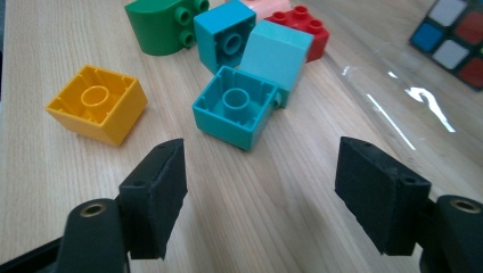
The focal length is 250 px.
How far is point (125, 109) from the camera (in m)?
0.123
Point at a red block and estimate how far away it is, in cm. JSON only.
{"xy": [302, 22], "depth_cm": 15.8}
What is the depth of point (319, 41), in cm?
15.3
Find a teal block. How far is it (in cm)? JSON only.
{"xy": [237, 107], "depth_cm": 11.8}
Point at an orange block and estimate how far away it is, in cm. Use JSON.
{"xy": [97, 105], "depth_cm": 11.8}
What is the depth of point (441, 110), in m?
0.146
